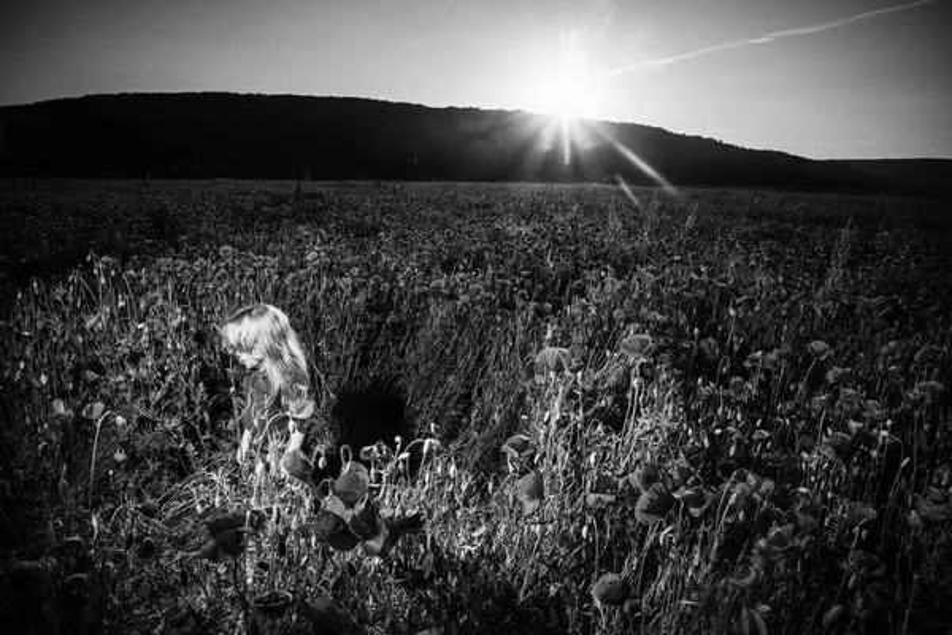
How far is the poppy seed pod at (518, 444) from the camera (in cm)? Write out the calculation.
Endpoints: (501, 445), (531, 445)
Physical span: about 8.9 cm
Span in pixels = 531 - 501 = 30 px
Focal length: about 510 px
Distance from the camera = focal length * physical span / span in pixels = 510 * 8.9 / 30 = 151.3 cm
